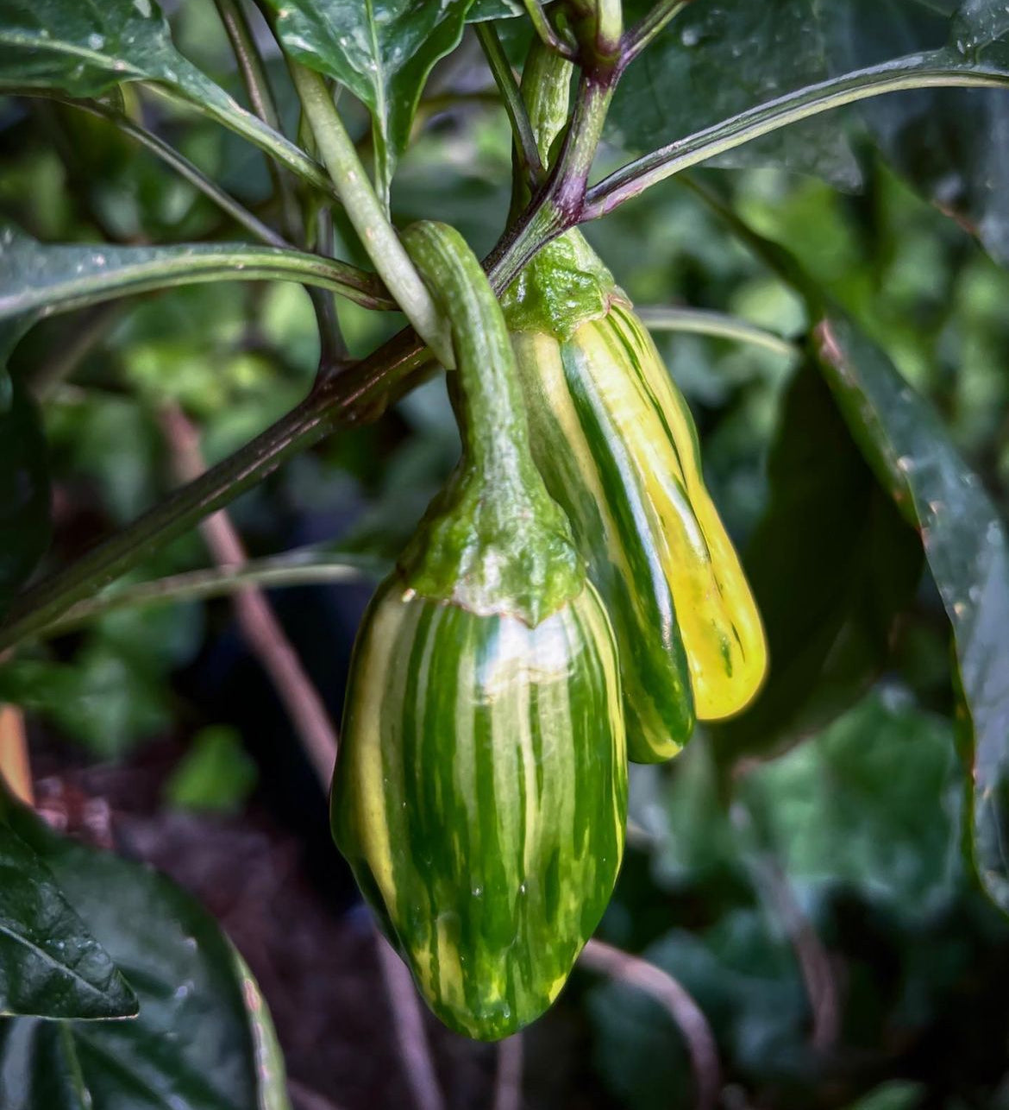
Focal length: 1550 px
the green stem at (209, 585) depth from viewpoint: 8.8 inches.
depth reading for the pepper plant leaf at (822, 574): 8.4 inches.
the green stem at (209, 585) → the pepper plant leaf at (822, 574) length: 3.4 inches.
